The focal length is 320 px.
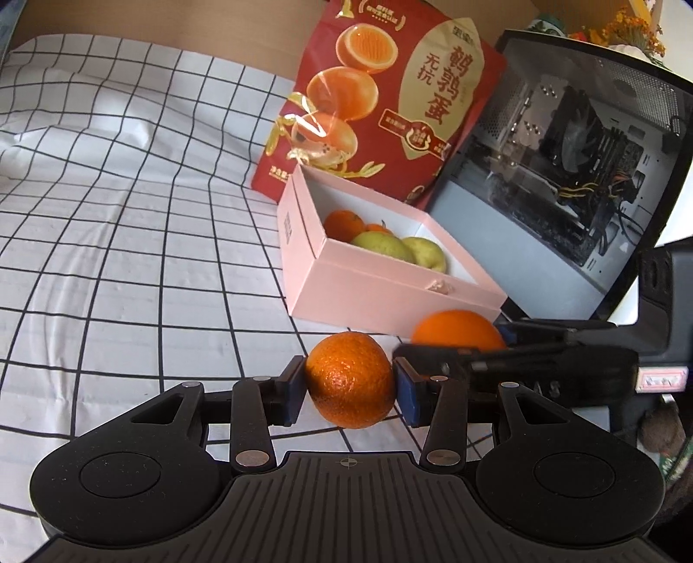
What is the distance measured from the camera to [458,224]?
1.547ft

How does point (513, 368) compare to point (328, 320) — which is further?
point (328, 320)

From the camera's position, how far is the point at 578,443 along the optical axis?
55 mm

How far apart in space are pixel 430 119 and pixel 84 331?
1.445ft

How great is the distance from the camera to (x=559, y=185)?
0.374m

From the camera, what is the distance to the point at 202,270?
0.238m

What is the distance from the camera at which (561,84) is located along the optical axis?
0.319m

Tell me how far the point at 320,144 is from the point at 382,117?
88 mm

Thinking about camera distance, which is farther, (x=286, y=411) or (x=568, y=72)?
(x=568, y=72)

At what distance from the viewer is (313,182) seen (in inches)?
14.85

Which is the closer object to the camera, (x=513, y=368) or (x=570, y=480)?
(x=570, y=480)

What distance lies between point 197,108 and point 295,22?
18.7cm

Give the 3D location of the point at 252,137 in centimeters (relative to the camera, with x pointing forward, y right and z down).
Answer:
(42.5, -13.7, -21.7)

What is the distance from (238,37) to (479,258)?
46.3 cm

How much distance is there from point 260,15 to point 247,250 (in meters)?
0.341

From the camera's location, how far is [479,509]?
0.146ft

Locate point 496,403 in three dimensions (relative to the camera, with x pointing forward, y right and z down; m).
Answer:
(0.087, 0.046, 0.036)

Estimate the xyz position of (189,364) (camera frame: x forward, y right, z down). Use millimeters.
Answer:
(164, -88, 44)

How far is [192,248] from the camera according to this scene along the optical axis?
0.253 m

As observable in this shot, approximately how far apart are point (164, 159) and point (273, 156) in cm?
14.5

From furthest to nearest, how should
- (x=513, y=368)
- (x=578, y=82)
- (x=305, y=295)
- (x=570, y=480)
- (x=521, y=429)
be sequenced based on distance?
1. (x=578, y=82)
2. (x=305, y=295)
3. (x=513, y=368)
4. (x=521, y=429)
5. (x=570, y=480)

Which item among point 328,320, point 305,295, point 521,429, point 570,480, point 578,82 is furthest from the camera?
point 578,82

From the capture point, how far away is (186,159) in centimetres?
34.5
